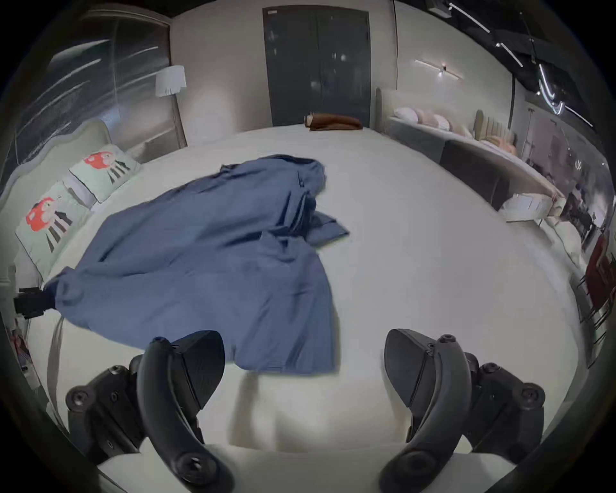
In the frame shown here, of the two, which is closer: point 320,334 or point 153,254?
point 320,334

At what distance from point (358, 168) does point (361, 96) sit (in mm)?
2707

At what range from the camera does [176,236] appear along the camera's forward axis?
22.2 cm

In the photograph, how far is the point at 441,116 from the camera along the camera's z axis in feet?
5.841

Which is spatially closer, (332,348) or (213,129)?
(332,348)

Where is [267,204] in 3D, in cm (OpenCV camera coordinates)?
(-5.6, -5.9, 24.4)

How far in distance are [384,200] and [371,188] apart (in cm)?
4.3

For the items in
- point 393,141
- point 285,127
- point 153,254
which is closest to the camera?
point 153,254

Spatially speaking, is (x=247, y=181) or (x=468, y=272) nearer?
(x=468, y=272)

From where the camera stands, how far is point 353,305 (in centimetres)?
15.3

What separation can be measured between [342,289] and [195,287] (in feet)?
0.496

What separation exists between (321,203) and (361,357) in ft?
0.707

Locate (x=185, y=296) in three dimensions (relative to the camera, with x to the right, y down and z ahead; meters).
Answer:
(-0.128, 0.051, 0.159)

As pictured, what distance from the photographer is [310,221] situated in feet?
0.765

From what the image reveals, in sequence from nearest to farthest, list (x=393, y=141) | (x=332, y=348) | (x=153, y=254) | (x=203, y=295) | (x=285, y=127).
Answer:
(x=332, y=348) → (x=203, y=295) → (x=153, y=254) → (x=393, y=141) → (x=285, y=127)

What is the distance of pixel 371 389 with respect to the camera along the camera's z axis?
10.1 centimetres

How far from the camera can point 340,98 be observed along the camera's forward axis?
203.7 cm

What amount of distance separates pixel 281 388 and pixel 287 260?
119 mm

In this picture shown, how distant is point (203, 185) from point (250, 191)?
0.134 metres

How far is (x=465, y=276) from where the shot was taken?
0.164m

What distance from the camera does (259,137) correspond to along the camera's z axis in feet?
2.382

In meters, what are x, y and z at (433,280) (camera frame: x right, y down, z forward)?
(0.135, 0.036, 0.165)

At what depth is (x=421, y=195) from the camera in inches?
11.39
